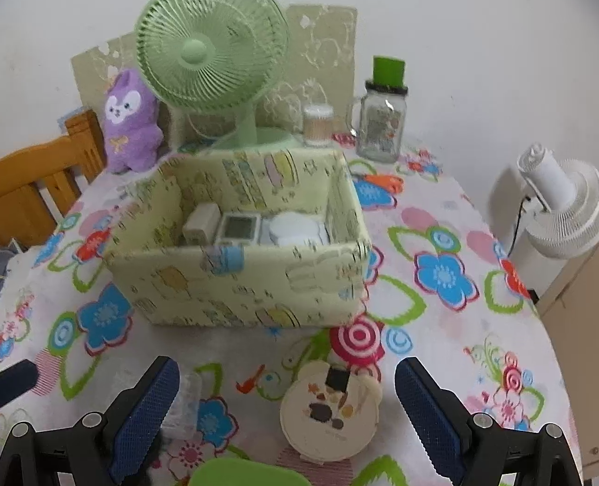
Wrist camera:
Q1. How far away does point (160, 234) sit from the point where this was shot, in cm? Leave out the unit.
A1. 26

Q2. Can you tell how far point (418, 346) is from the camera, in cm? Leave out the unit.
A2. 23

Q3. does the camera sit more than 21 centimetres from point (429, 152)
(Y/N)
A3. Y

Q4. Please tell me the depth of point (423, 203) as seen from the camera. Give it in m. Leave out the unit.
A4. 0.39

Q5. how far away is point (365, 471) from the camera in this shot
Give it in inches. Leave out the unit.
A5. 6

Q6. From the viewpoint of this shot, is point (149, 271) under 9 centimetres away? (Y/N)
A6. N

